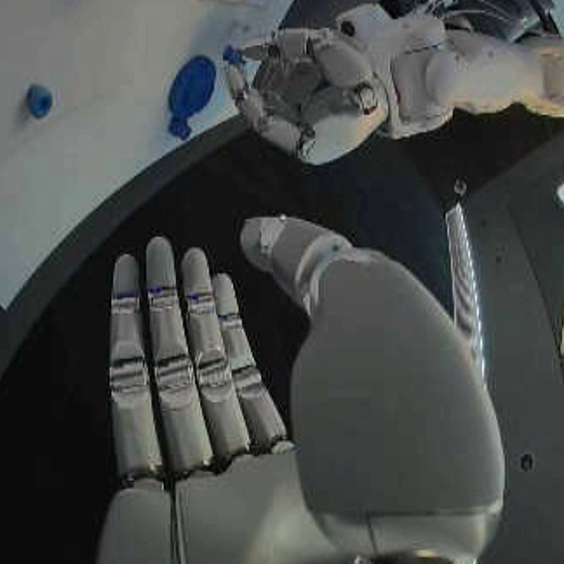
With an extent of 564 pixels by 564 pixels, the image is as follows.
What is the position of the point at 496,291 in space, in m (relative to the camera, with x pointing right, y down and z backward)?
(1.908, 0.012, -1.541)

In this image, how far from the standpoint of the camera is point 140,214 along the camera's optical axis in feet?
0.95

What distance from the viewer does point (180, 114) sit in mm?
216

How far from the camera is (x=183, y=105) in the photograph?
0.701ft

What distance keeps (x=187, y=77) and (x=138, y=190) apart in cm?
14.9

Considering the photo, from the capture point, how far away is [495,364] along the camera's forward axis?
4.322 feet

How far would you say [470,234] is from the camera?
2.11 metres

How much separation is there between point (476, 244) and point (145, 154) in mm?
2849

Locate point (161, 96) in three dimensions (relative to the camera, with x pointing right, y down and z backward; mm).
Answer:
(-118, -147, -188)

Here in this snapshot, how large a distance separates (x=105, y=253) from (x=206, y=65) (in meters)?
0.21

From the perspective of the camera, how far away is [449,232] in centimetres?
247.7

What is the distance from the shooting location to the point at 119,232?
0.27 metres

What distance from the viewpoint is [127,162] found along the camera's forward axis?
207mm

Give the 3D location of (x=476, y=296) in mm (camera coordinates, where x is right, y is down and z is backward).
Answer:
(1852, 65, -1762)

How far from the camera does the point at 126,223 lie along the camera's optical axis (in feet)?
0.90
